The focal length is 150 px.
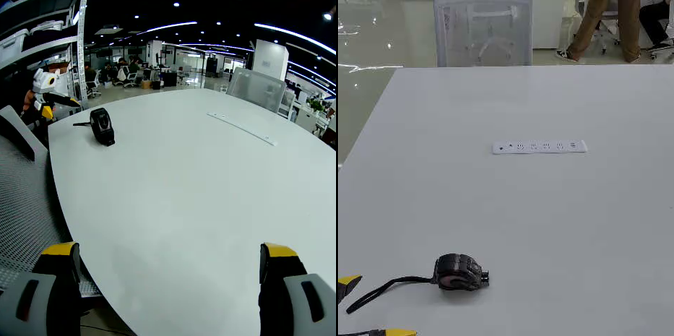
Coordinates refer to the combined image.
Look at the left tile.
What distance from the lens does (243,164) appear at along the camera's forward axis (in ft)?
1.126

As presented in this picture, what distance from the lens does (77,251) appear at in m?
0.086

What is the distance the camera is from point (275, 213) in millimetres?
230

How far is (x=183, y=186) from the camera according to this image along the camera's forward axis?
0.280 metres

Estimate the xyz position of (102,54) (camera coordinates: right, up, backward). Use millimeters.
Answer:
(-2593, 4620, -4463)

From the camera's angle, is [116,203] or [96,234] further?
[116,203]

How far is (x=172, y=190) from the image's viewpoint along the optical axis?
270 millimetres

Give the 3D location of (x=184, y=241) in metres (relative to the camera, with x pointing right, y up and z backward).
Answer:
(0.024, -0.102, -0.197)

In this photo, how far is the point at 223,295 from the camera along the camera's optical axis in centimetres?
13.2

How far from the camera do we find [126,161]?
1.081 ft

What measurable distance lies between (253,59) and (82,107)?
528.4 centimetres

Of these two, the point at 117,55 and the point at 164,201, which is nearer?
the point at 164,201

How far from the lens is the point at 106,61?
4724 millimetres

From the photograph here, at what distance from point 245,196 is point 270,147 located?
28.3 centimetres

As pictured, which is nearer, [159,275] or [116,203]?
[159,275]

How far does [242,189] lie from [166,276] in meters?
0.215

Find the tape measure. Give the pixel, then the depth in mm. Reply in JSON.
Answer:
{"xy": [102, 126], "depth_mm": 359}

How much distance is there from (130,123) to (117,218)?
1.185ft
